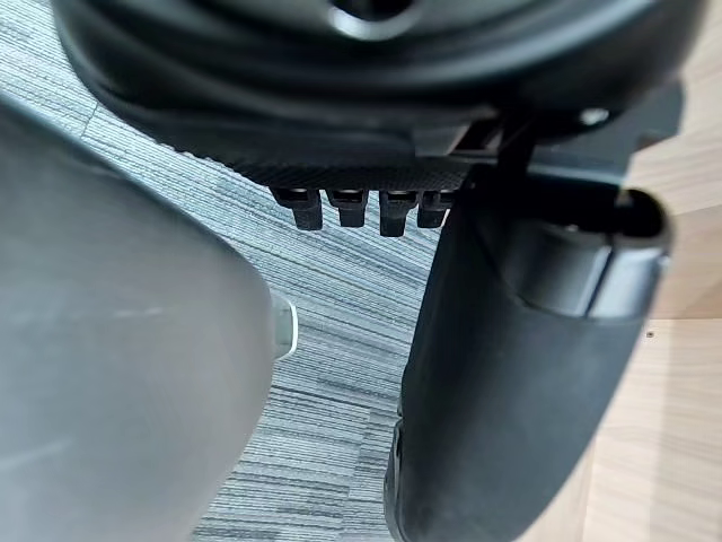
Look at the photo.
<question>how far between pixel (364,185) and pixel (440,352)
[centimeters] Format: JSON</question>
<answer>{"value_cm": 4.7}</answer>
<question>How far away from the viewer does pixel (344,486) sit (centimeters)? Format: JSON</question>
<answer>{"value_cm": 51.5}</answer>
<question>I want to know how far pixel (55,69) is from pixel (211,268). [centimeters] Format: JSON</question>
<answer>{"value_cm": 51.8}</answer>
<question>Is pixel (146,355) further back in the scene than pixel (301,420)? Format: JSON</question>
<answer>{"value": false}</answer>
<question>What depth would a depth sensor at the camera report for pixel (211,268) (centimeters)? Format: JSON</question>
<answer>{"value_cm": 8.6}</answer>
